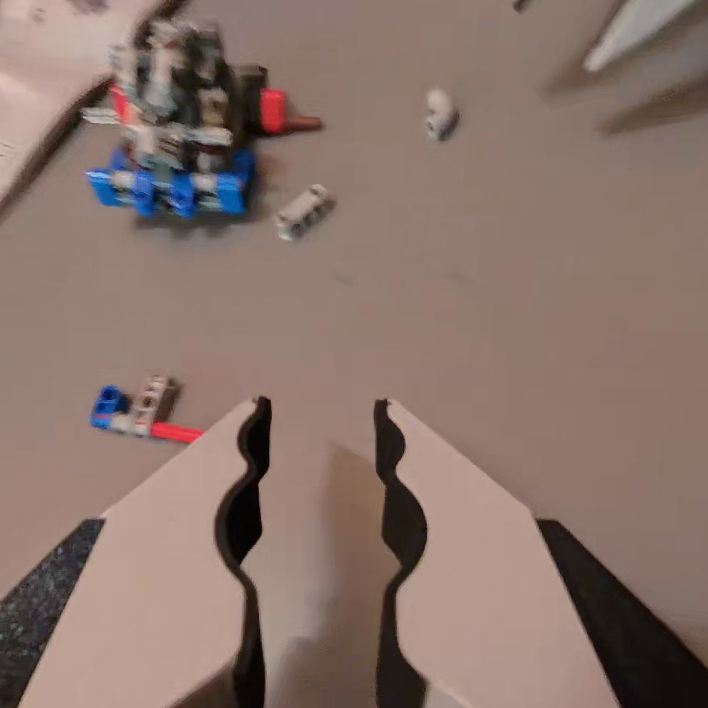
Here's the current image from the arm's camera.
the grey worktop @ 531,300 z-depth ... 20.0 cm
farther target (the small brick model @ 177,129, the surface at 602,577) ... the small brick model @ 177,129
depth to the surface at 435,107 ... 24.8 cm
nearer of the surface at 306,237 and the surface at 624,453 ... the surface at 624,453
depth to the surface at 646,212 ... 21.1 cm
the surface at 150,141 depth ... 21.7 cm
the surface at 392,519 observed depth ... 10.4 cm
